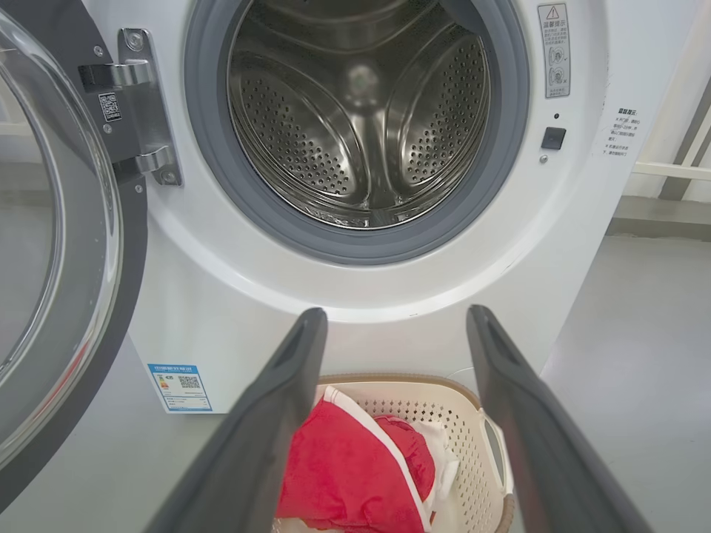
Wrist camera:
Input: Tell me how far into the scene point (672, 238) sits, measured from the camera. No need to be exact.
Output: 121 cm
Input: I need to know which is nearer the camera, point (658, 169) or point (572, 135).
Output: point (572, 135)
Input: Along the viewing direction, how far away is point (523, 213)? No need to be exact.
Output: 40 cm
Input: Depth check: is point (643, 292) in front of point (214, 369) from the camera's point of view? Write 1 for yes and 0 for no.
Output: 0
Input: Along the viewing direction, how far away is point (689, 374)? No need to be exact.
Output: 68 cm
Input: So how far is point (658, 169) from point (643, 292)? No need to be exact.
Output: 72 cm
